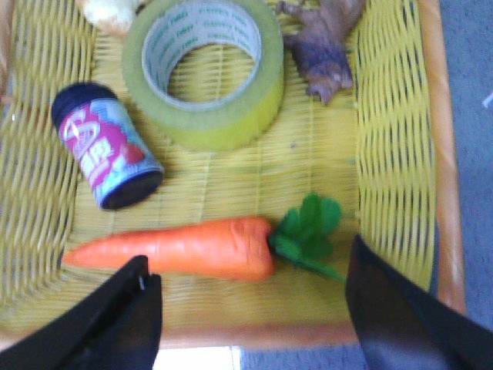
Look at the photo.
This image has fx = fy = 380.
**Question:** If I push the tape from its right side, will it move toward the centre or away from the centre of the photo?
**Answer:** Away from the centre

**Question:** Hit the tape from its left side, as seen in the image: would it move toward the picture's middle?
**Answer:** Yes

